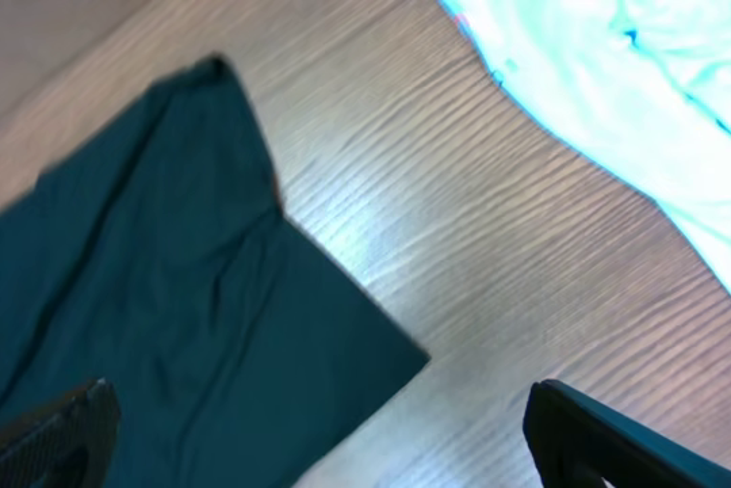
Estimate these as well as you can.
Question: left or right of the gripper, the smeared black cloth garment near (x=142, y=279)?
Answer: left

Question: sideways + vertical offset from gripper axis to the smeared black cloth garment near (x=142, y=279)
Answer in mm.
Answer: 184 millimeters to the left, 149 millimeters down

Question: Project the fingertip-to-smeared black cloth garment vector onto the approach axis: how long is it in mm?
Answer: roughly 317 millimeters

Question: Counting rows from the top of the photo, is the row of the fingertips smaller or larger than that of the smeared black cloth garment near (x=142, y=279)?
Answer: larger

